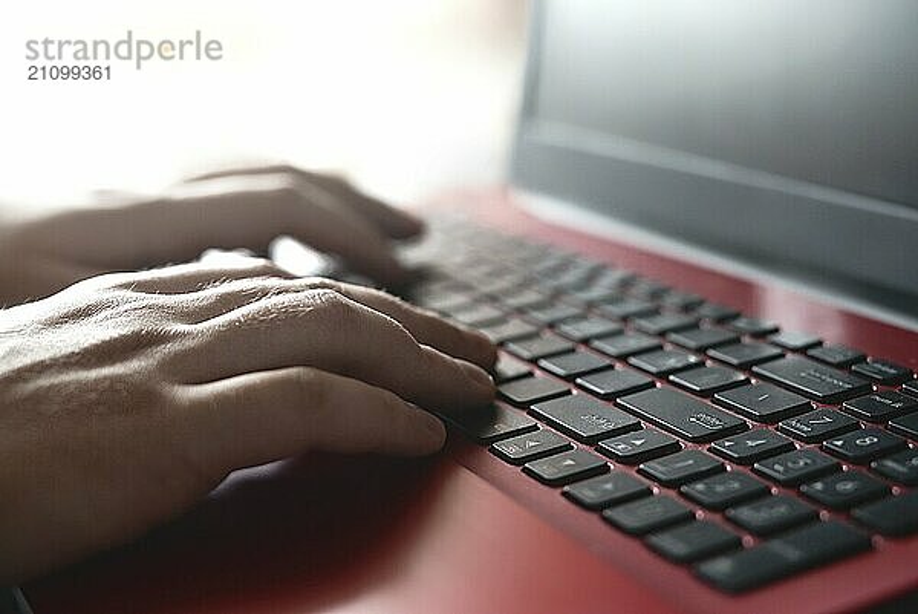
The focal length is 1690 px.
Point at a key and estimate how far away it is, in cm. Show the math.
Position in the image: (784, 556)
Opposite edges: (703, 579), (866, 535)
Apparent size = √((866 − 703)² + (579 − 535)²) = 169 px
True size ≈ 3.0 cm
Distance from the camera = focal length × true size ÷ apparent size = 1690 × 3.0 ÷ 169 = 30.0 cm
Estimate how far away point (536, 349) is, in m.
0.410
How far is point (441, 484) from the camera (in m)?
0.342
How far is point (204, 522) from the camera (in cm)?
33.1
